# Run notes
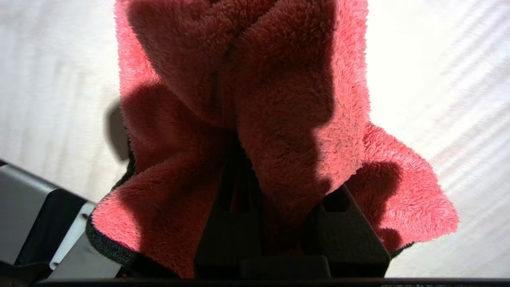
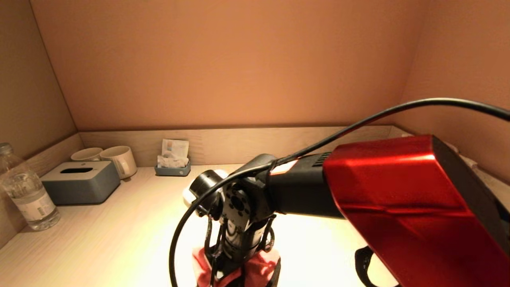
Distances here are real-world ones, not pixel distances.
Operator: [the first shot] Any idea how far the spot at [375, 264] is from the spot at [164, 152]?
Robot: Approx. 9.2 cm
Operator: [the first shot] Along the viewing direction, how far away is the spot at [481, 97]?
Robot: Approx. 12.9 cm
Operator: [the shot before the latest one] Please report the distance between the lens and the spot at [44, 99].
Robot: Approx. 14.9 cm
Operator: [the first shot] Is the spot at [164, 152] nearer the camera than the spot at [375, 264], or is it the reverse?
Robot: The spot at [375, 264]
